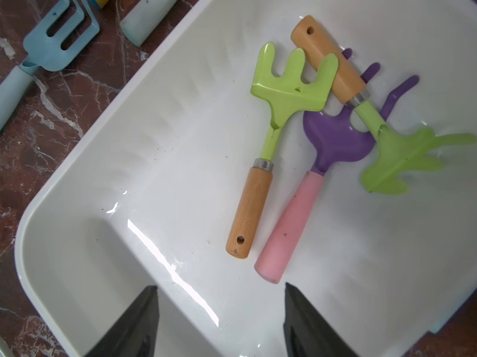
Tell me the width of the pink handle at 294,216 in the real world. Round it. Approximately 2 cm.
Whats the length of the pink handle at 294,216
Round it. Approximately 10 cm.
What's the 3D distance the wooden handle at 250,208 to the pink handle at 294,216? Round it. Approximately 4 cm.
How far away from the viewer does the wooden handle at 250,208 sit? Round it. Approximately 18 cm.
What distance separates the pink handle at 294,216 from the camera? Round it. Approximately 18 cm.
